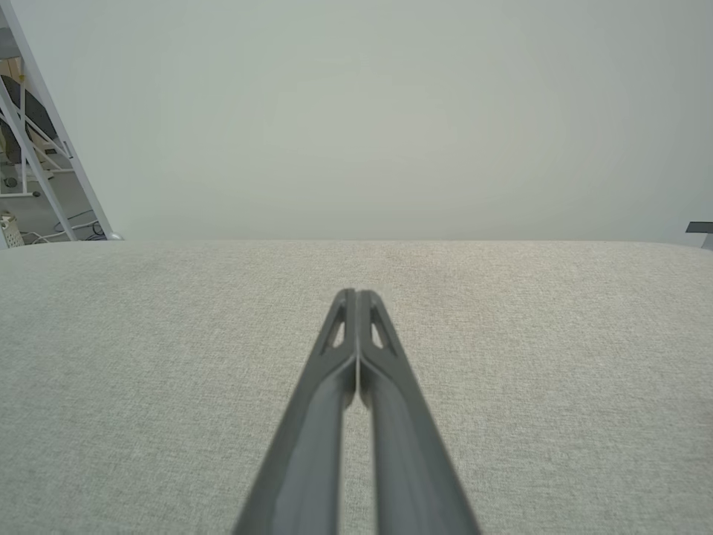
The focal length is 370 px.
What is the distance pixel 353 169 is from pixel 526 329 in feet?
1.414

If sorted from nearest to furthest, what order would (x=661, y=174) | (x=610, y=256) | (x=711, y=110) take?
(x=610, y=256), (x=711, y=110), (x=661, y=174)

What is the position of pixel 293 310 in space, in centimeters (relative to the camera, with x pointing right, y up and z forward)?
(-5.8, -4.0, 33.0)

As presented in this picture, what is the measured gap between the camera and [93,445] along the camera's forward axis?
0.230 meters

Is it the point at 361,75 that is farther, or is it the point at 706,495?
the point at 361,75

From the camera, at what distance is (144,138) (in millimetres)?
671

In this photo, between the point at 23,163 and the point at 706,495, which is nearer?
the point at 706,495

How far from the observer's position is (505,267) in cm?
38.3

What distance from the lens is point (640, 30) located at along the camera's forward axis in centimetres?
46.6

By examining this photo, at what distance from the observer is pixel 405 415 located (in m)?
0.067

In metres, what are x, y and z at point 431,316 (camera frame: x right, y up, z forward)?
(0.065, -0.043, 0.316)

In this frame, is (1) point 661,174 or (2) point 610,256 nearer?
(2) point 610,256

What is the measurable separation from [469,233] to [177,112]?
1.873 feet

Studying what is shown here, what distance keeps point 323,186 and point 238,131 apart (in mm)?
179

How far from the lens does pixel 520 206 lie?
2.054ft

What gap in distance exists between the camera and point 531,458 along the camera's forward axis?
210 mm

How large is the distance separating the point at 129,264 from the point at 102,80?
41.7cm

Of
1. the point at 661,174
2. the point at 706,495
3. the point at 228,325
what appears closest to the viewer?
the point at 706,495

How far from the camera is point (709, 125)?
0.514 meters

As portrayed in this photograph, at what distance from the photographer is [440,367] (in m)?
0.268

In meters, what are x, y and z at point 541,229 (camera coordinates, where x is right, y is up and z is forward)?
(0.323, 0.067, 0.642)

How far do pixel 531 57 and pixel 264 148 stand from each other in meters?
0.440

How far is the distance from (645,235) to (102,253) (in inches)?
33.51
